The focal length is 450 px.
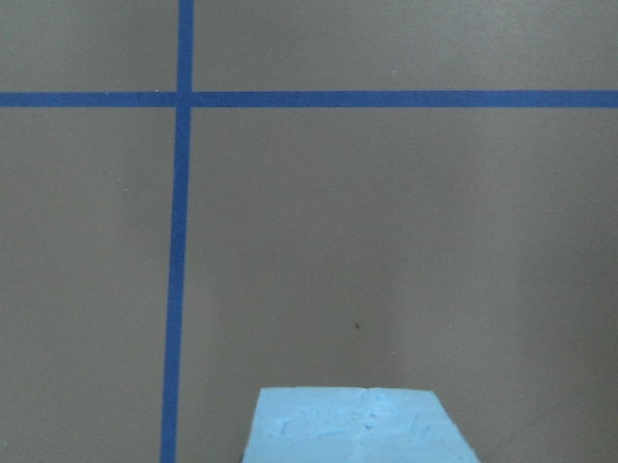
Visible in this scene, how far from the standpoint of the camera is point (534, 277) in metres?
0.253

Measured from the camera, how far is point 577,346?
24.9 centimetres

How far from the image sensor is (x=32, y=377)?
286 mm

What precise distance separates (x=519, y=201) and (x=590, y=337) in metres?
0.085

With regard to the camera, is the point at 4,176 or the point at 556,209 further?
the point at 4,176

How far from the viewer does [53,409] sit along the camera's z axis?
284 mm

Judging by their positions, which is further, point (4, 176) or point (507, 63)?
point (4, 176)

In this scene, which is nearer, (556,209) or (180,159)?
(556,209)

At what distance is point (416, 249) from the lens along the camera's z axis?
0.261 metres

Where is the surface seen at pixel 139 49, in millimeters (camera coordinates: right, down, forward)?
(-109, -116, 285)

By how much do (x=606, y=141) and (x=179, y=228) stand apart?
25.6 centimetres

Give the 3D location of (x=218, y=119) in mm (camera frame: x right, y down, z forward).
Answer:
(-56, -69, 278)

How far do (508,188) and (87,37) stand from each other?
0.281 meters

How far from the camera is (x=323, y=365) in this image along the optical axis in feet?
0.868

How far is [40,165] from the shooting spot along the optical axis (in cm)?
29.1

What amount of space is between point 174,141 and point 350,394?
0.194m

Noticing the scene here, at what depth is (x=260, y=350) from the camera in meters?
0.270

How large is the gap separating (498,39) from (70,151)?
0.274 meters

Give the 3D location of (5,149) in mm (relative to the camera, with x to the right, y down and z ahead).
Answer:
(-202, -53, 294)

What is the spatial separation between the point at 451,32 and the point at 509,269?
5.64 inches

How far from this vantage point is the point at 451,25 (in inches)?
10.35
